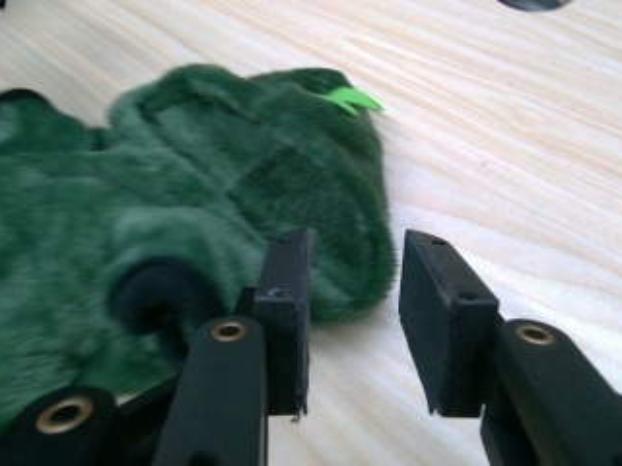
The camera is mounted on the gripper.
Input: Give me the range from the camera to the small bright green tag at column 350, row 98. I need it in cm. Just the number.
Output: 18.4
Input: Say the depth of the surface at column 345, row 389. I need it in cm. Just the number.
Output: 15.4
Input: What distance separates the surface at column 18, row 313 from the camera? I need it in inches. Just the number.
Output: 5.4
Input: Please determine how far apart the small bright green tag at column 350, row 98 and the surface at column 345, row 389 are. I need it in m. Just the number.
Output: 0.120
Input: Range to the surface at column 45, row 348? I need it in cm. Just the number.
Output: 13.5
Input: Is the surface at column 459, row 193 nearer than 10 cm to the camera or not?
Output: No
